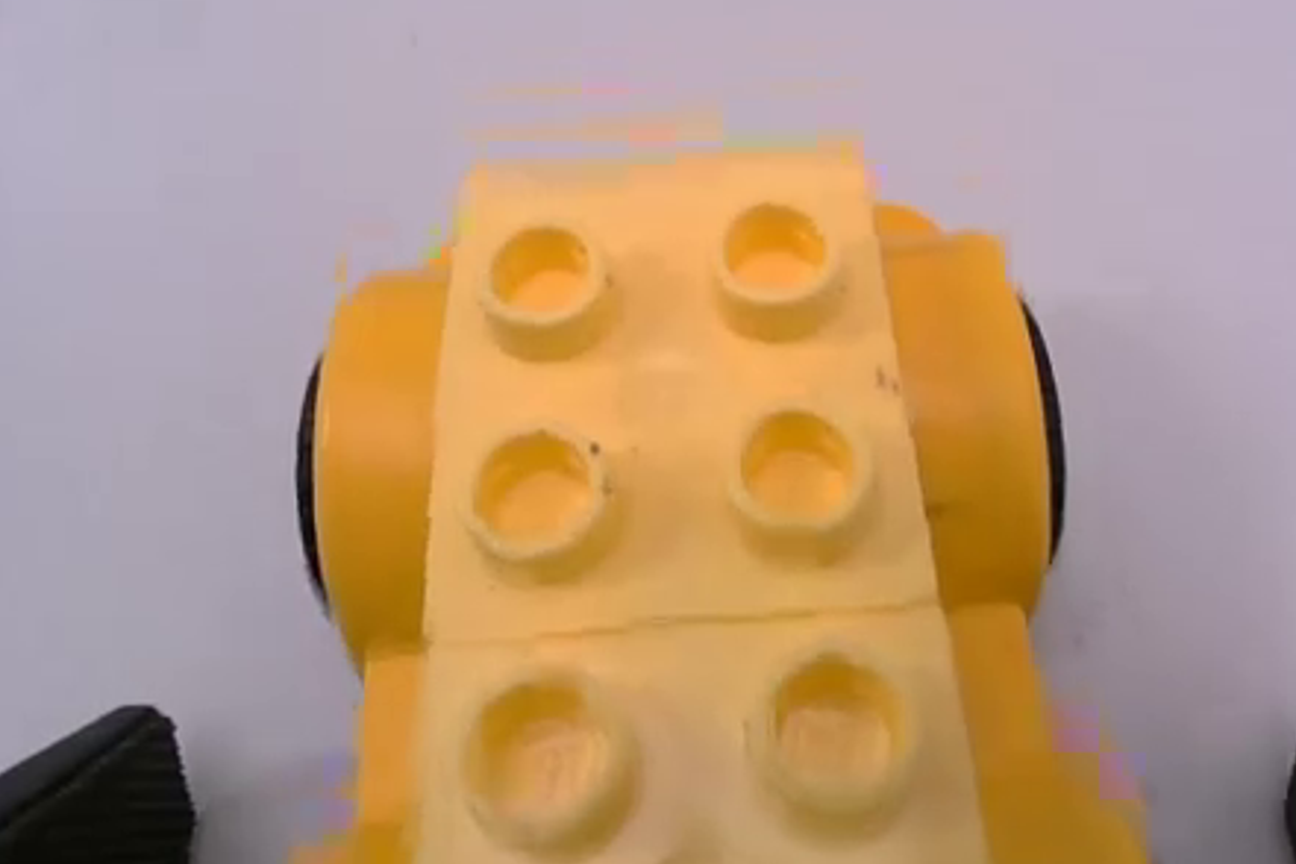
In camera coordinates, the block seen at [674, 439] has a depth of 3 inches.
